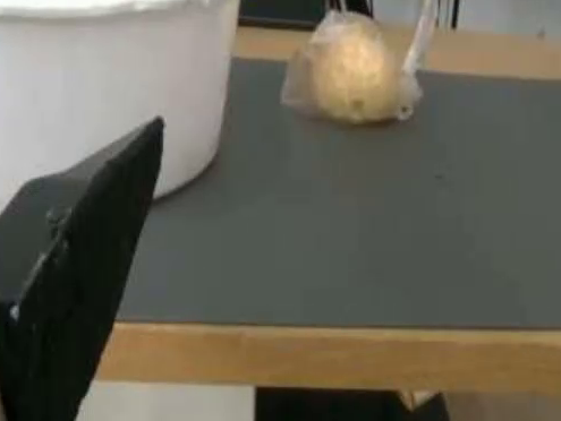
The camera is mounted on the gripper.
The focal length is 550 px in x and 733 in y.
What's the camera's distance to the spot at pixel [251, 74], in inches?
Roughly 22.3 inches from the viewpoint.
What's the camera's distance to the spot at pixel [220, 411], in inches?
Roughly 44.6 inches from the viewpoint.
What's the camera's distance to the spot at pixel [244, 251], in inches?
Roughly 12.1 inches from the viewpoint.
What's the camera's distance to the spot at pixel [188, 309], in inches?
Roughly 10.6 inches from the viewpoint.
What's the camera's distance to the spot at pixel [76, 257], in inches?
Roughly 3.8 inches from the viewpoint.
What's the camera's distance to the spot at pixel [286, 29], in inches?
Roughly 29.6 inches from the viewpoint.
